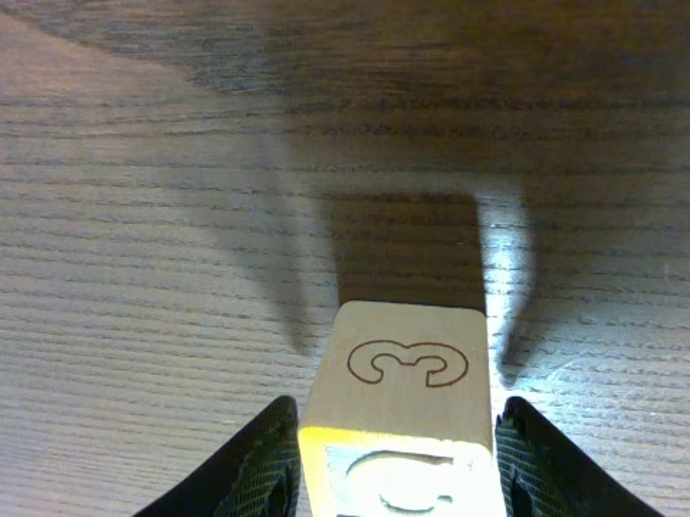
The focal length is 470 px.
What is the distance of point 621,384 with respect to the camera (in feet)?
0.297

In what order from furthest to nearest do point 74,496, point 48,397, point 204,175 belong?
point 74,496 > point 48,397 > point 204,175

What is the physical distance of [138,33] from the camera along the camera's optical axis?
2.96 inches

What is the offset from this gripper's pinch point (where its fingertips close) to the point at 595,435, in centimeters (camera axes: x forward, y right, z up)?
(0.5, 4.8, -0.7)

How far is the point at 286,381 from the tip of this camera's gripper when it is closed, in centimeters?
2.9

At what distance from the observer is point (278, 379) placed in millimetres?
112

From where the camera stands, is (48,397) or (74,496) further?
(74,496)

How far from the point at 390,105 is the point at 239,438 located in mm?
58

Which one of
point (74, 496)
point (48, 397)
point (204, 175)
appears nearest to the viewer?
point (204, 175)

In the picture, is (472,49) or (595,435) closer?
(472,49)

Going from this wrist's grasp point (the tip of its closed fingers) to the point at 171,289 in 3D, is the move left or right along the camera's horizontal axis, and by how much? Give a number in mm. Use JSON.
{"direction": "left", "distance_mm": 46}

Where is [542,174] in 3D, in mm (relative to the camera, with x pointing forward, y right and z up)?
(72, 32, 13)

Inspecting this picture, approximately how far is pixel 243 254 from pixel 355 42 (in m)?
0.046

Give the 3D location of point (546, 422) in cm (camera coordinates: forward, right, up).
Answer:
(7.8, 3.5, -2.9)

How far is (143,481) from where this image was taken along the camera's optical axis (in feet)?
0.503

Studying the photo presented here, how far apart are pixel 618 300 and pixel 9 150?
0.116 metres

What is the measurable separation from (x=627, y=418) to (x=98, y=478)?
15.7 centimetres

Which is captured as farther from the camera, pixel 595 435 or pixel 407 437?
pixel 595 435

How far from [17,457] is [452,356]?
154 millimetres

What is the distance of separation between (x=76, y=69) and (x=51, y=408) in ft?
0.334

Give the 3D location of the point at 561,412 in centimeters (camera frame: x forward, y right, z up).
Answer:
(9.9, 4.8, -3.4)

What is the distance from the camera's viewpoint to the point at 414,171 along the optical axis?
0.077m

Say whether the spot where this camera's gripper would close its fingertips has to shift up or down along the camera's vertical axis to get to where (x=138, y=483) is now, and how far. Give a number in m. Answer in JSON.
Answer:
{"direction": "down", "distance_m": 0.037}

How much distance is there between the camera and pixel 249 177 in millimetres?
84

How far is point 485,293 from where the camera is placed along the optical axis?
8.6 centimetres

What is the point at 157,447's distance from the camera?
14.0 cm

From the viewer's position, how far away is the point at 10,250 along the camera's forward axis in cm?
10.8
